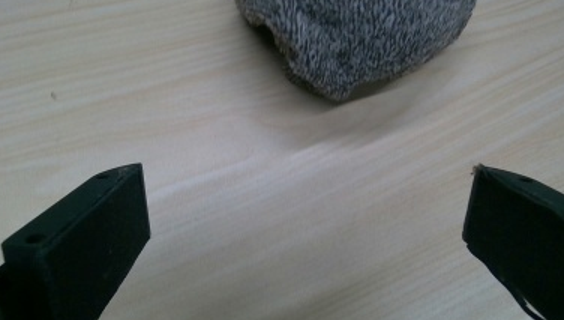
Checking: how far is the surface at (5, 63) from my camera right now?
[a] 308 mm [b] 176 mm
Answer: b
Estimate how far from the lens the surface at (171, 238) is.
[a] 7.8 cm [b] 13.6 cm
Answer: b
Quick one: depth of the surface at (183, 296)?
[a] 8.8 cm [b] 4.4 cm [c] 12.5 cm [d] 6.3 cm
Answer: c
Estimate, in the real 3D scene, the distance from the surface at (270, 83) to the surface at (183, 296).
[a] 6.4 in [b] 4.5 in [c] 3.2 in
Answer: b
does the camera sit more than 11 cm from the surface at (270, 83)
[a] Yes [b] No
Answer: a
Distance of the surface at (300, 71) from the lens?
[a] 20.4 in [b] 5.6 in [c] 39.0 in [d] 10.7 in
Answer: b
